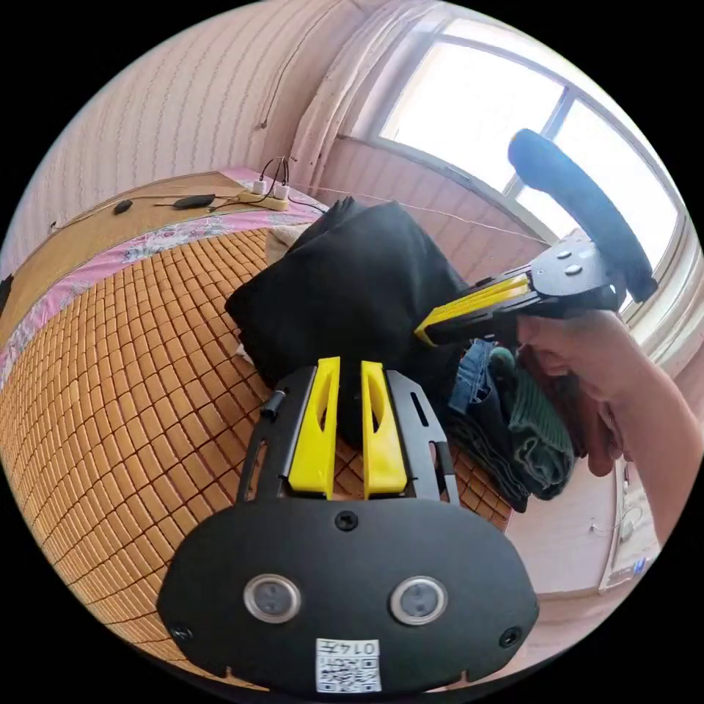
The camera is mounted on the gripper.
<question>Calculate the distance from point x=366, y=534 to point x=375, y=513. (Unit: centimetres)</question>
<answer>Estimated: 0.6 centimetres.</answer>
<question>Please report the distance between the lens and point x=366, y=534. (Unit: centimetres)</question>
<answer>Estimated at 4.2 centimetres.</answer>
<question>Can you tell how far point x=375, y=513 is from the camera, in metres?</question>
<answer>About 0.047 metres from the camera.</answer>
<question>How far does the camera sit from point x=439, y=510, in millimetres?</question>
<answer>It's roughly 47 millimetres from the lens.</answer>
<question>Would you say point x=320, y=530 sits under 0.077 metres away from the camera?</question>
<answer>Yes.</answer>
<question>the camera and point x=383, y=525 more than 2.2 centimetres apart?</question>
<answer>Yes.</answer>
